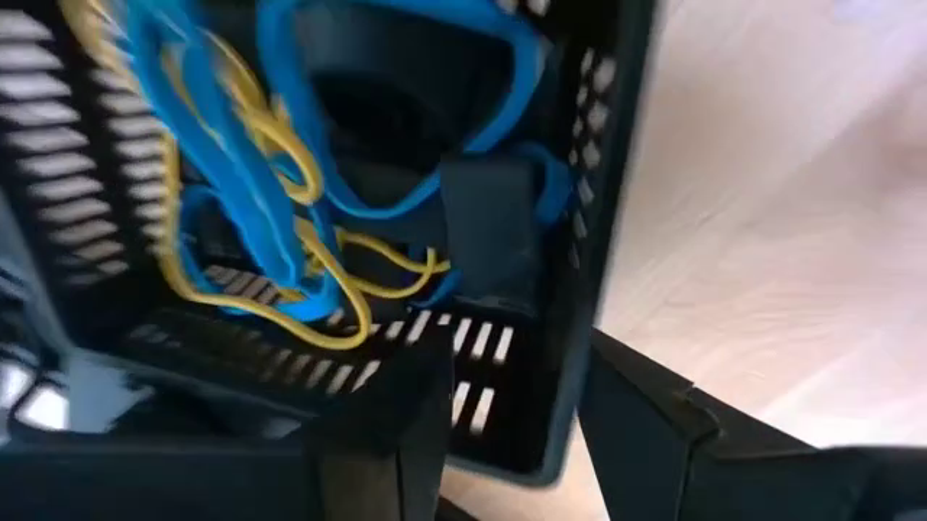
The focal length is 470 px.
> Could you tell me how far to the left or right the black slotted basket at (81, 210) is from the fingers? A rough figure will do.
Left 12 centimetres
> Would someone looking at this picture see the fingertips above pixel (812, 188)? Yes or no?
No
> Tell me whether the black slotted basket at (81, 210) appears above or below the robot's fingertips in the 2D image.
Above
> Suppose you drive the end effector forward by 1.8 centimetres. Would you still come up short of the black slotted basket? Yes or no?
Yes
